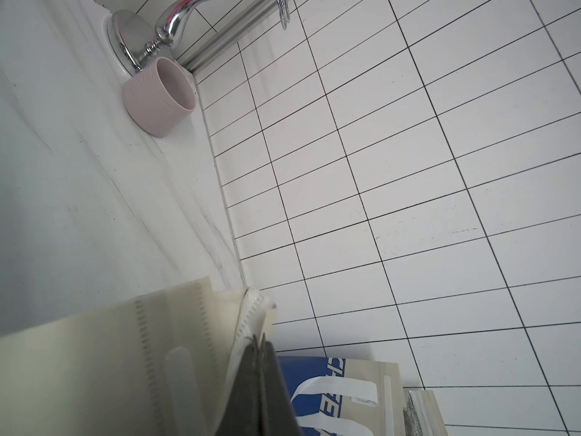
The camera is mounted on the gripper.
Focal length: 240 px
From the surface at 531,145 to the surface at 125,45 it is 0.689 metres.
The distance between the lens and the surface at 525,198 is 0.432 metres.
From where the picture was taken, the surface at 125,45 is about 0.397 metres away.
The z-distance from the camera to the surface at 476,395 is 0.443 metres.
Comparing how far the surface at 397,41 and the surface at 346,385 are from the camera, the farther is the surface at 397,41.
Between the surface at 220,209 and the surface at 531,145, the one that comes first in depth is the surface at 531,145.
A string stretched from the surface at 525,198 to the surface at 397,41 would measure 0.335 metres.
